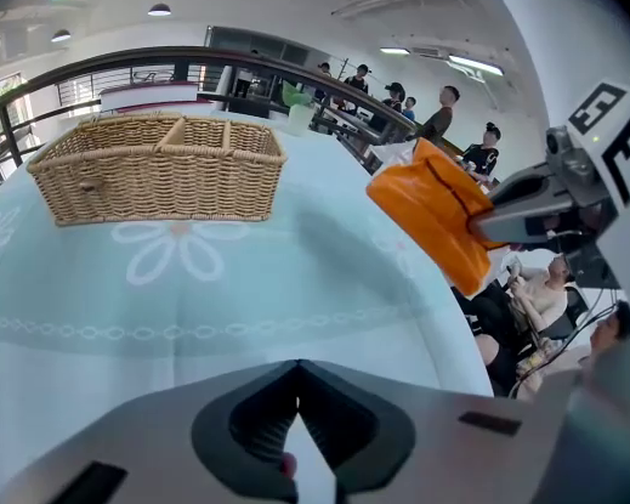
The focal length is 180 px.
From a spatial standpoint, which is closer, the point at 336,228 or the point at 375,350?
the point at 375,350

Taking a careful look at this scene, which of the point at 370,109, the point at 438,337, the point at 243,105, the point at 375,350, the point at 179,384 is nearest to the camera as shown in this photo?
the point at 179,384

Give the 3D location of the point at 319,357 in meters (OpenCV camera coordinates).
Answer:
(0.006, 0.098, 0.153)

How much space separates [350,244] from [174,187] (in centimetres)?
24.2

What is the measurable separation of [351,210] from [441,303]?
23.8 cm

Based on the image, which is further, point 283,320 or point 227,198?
point 227,198

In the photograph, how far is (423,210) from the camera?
155mm

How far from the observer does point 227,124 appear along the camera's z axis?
21.2 centimetres

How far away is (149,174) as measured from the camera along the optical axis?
0.445 ft

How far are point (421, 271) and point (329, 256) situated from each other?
0.658 ft

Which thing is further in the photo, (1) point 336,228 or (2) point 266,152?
(1) point 336,228

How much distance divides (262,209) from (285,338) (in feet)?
0.516

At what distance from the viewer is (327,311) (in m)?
0.189

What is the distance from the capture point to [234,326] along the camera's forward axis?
0.466 feet

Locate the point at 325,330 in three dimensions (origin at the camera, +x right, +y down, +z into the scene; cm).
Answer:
(1.2, 7.9, 17.4)

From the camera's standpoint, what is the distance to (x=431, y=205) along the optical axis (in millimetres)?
153

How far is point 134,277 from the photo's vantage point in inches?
4.94

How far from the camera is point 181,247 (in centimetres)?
16.7

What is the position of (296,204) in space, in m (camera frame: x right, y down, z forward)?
(-0.029, -0.078, 0.296)

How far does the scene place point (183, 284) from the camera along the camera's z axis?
14.5 cm

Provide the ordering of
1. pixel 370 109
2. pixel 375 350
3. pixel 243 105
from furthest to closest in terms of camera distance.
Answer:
pixel 370 109 > pixel 243 105 > pixel 375 350

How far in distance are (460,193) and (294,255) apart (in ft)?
0.608

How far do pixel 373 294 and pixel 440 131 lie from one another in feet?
8.136
